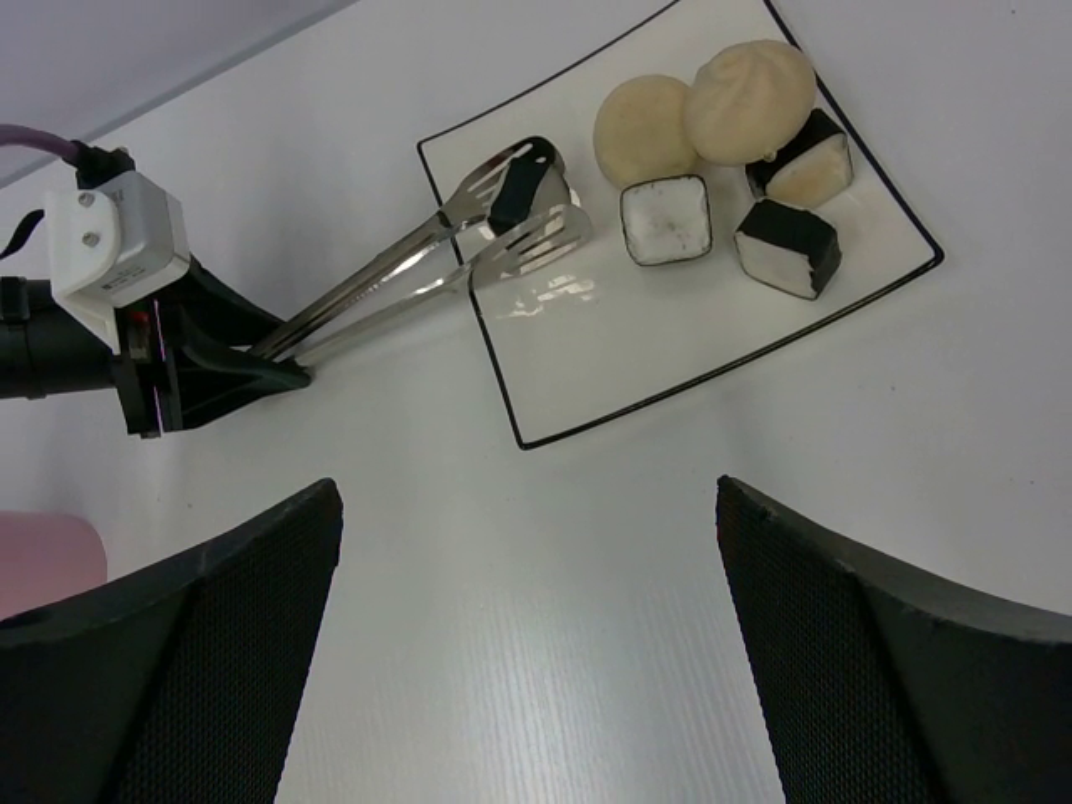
**Question:** From the camera's point of view, which is nearer: the plate or the white-and-black food cube at (x=788, y=247)?
**Answer:** The white-and-black food cube.

**Question:** Jaw opening for the white-and-black food cube at (x=788, y=247) in inches?
**Answer:** 2.0 inches.

**Question:** Determine the distance from the plate at (x=593, y=335) to the white-and-black food cube at (x=788, y=247). I need it in inches.
**Answer:** 4.3 inches.

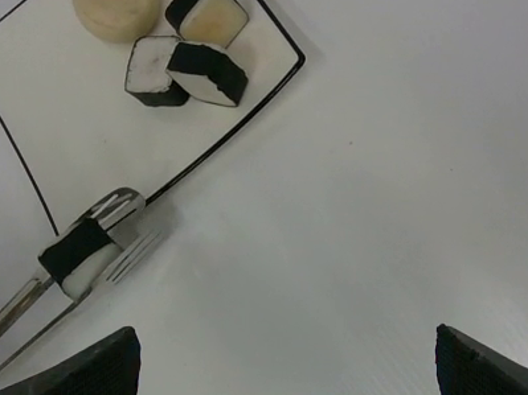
**Question:** From the camera's point of view, which is nearer: the square dark-edged plate or the white-and-black food cube at (x=203, y=68)?
**Answer:** The white-and-black food cube.

**Question:** Determine the distance from the square dark-edged plate at (x=85, y=139) to the white-and-black food cube at (x=203, y=68). I need it in inches.
**Answer:** 5.1 inches.

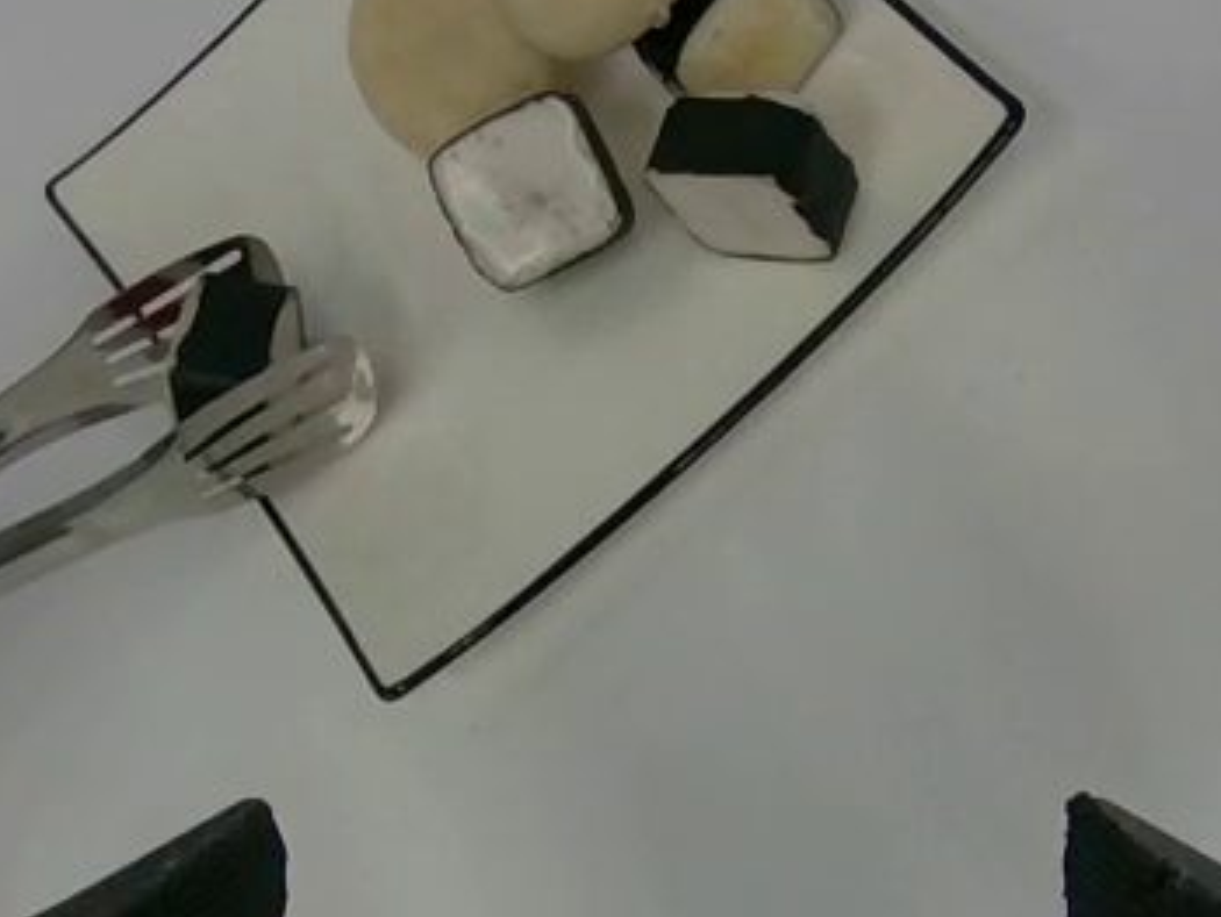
**Question:** Determine the distance from the white-and-black food cube at (x=535, y=203) to the square dark-edged plate at (x=559, y=402). I need it in inches.
**Answer:** 2.0 inches.

